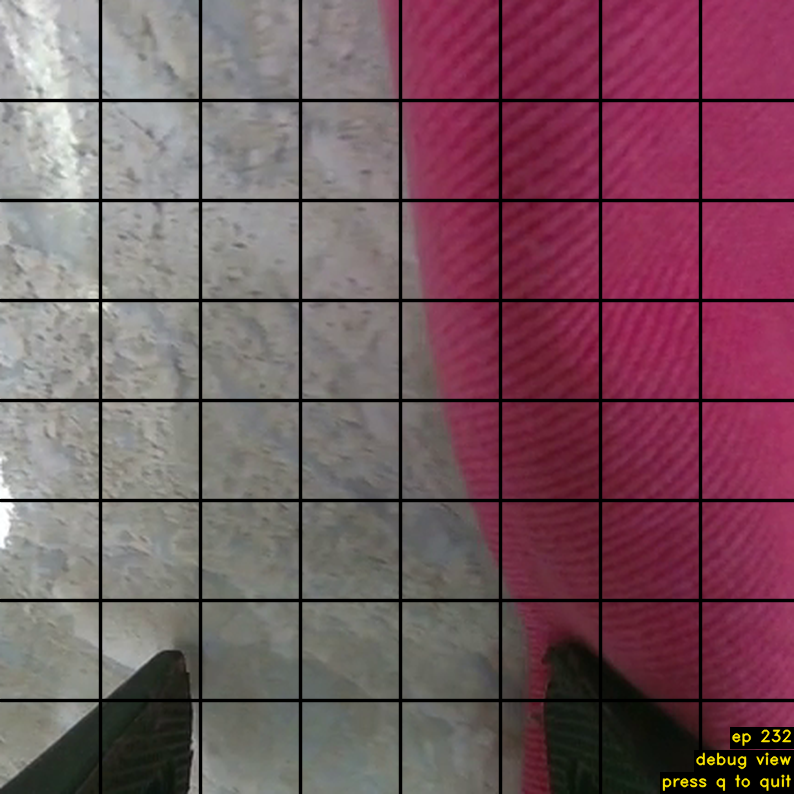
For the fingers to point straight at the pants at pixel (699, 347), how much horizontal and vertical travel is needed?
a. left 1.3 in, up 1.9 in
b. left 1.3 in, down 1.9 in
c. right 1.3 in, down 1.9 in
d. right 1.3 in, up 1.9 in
d
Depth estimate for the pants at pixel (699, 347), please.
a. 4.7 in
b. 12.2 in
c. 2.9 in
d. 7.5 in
c
